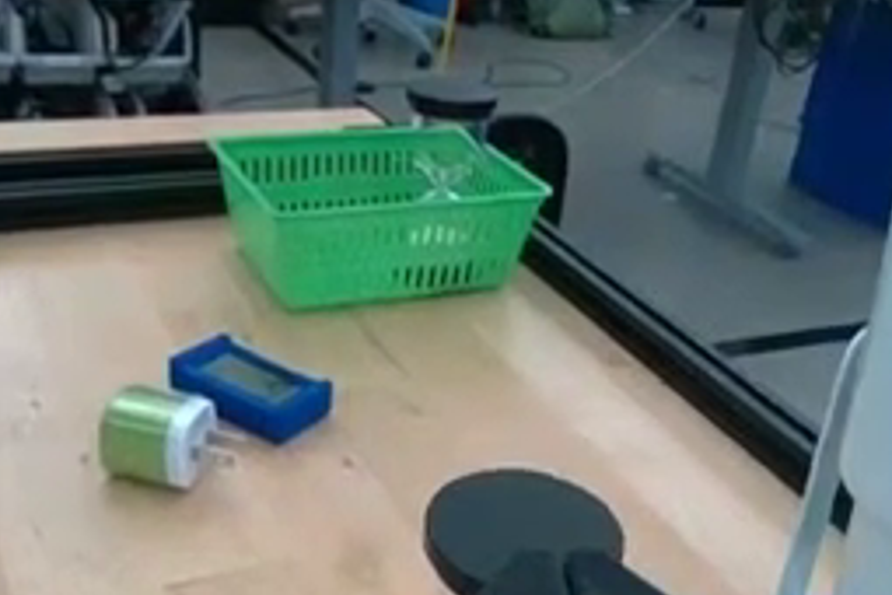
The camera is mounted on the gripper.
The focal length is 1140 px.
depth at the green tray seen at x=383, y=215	22 inches
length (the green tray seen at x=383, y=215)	6 inches
